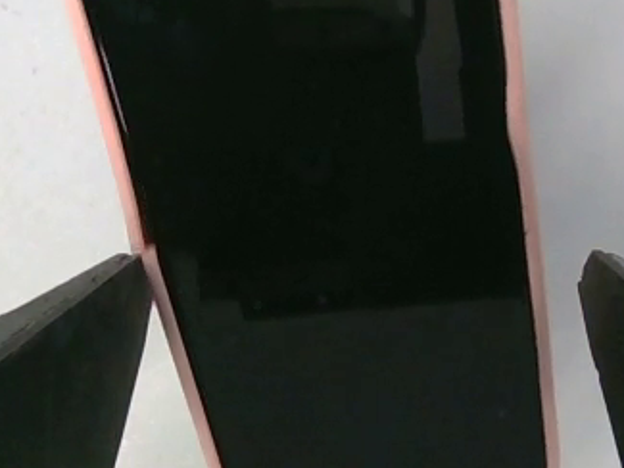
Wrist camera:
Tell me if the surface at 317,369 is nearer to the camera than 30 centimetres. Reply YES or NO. YES.
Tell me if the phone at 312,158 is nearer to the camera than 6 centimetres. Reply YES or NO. NO.
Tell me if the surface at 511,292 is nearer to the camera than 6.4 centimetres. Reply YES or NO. NO.
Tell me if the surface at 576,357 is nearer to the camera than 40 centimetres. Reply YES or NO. YES.
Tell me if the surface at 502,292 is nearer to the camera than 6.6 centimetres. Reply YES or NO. NO.
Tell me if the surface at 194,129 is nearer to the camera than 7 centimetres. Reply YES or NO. NO.
